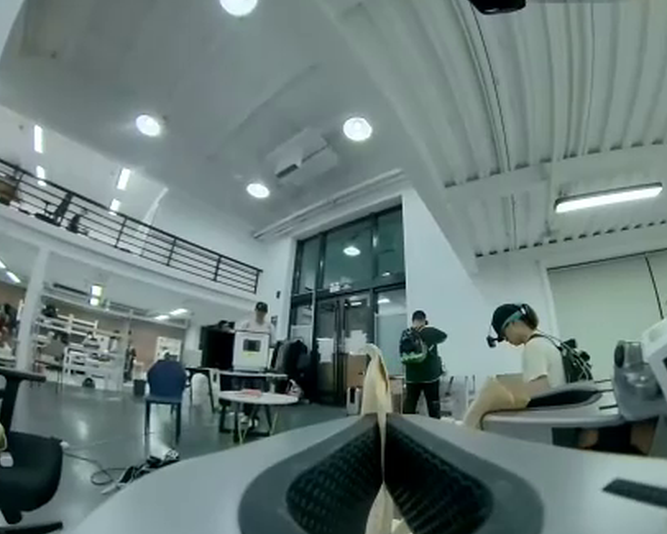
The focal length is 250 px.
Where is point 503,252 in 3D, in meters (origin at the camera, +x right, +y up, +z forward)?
(2.676, 0.284, 3.370)

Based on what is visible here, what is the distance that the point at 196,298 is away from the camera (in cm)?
568.6

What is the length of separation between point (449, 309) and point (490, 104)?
10.047ft

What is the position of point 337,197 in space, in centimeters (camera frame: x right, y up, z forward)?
(7.6, 161.7, 574.8)

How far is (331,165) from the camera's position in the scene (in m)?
5.404

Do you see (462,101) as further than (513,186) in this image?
No

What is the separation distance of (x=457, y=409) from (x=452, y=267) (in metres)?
2.293

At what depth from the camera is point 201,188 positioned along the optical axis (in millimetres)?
6145

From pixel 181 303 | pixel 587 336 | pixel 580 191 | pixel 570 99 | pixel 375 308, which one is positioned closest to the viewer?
pixel 570 99

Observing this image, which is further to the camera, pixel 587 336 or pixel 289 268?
pixel 289 268

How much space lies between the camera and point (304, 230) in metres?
6.606

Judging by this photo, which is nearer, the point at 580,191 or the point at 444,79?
the point at 444,79

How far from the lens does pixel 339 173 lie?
19.628 feet

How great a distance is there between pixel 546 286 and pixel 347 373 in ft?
12.979

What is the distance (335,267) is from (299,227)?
1.584m

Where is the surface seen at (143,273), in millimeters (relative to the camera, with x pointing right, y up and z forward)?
(-4107, -69, 4831)

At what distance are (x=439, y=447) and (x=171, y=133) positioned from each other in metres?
7.112

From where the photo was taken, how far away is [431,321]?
3773 millimetres

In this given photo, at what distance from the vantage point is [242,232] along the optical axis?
23.674ft

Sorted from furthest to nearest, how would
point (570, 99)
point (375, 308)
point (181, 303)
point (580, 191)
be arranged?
point (181, 303), point (375, 308), point (580, 191), point (570, 99)

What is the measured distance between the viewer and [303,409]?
4.242 metres

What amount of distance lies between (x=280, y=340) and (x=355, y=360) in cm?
192.9

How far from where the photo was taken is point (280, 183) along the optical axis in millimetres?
6539
